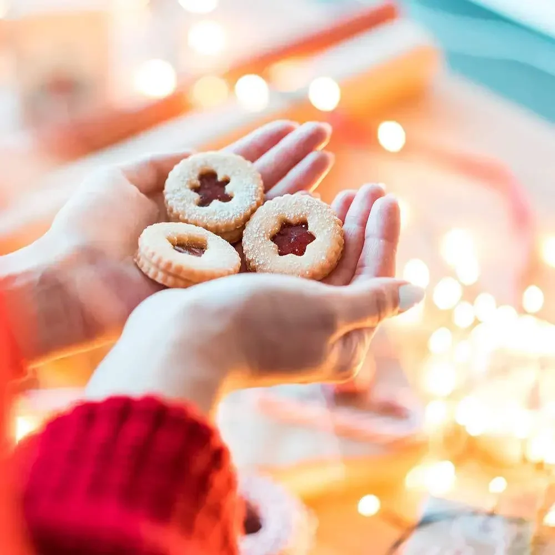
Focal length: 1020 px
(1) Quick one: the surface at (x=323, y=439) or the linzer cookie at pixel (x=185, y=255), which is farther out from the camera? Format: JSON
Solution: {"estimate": "surface at (x=323, y=439)"}
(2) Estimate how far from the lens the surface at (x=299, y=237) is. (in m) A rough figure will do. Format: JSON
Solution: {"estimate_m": 0.57}
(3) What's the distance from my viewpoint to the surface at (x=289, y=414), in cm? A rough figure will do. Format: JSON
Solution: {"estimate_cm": 65}
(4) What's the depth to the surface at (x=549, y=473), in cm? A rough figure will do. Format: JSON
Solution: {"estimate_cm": 61}
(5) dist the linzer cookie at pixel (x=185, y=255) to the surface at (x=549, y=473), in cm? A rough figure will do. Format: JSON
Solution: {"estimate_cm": 26}
